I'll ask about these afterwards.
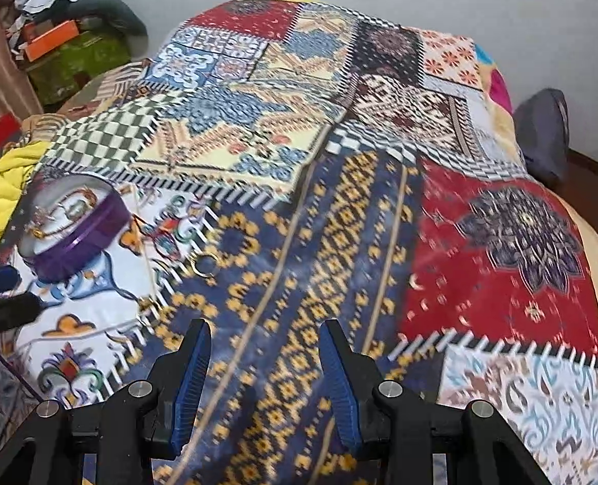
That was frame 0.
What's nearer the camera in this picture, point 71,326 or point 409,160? point 71,326
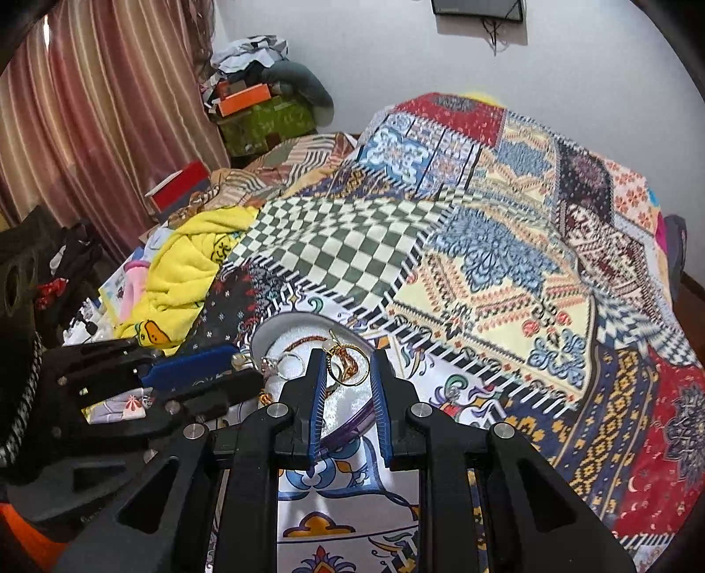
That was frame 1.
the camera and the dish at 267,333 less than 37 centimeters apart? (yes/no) yes
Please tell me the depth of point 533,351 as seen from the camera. 15 centimeters
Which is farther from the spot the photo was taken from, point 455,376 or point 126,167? point 126,167
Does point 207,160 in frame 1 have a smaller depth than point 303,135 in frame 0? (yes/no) no
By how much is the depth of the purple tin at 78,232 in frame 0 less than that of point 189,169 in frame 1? 74 centimeters
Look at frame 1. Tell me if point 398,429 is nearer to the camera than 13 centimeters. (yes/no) yes
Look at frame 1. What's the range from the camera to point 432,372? 18 centimeters
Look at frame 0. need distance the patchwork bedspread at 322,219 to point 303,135 10 centimeters
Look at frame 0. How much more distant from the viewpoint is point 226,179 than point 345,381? 16 centimeters
